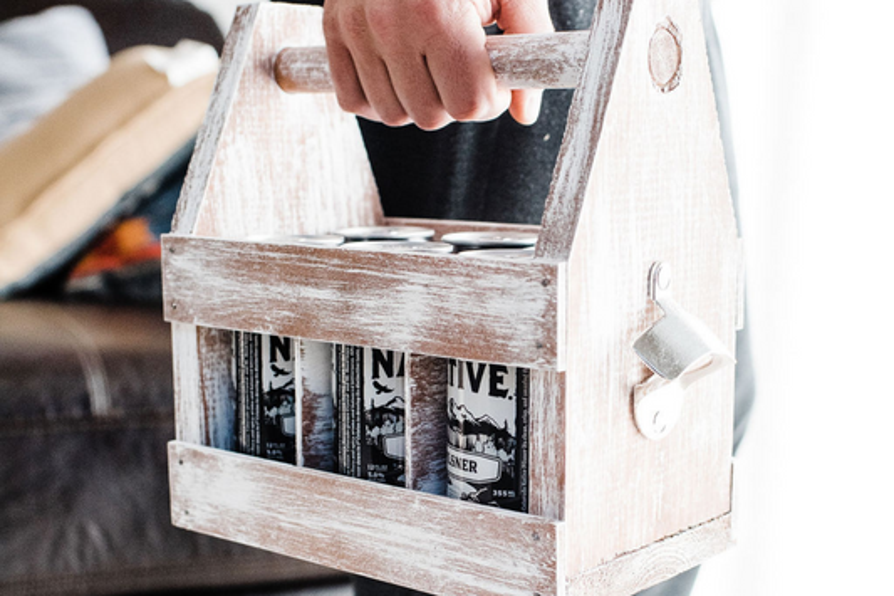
I'd like the real length of the wooden slat @ (371, 299), please.
Answer: about 8.2 inches
Before I go further, how long is the metal bottle opener @ (671, 358)?
Answer: about 3.4 inches
